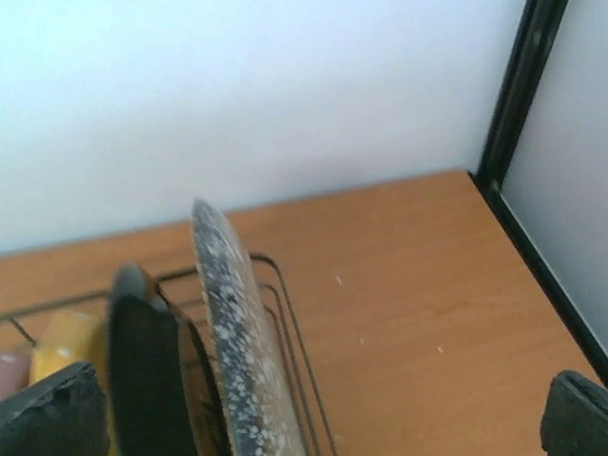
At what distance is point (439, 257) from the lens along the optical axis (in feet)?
1.843

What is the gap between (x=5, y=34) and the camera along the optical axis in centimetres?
42.2

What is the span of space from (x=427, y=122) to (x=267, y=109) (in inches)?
7.85

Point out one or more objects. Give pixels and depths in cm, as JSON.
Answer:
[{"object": "speckled plate", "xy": [237, 347], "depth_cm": 21.0}]

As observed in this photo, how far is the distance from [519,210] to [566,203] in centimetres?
10.0

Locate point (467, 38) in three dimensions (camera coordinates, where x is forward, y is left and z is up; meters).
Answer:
(0.521, -0.176, 0.203)

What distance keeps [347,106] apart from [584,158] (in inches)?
10.18

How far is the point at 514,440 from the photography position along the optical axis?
0.428 m

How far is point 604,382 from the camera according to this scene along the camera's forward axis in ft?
1.639

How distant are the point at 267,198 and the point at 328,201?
0.077 metres

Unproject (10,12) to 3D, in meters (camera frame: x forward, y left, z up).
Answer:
(0.409, 0.242, 0.178)

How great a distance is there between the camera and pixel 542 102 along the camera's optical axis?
0.561 m

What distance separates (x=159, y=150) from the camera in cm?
54.2

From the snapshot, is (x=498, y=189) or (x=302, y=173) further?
(x=498, y=189)

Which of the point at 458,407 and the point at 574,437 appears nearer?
the point at 574,437

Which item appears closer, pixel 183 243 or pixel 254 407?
pixel 254 407

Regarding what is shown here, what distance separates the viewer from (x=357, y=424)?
0.445m

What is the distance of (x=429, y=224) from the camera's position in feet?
1.954
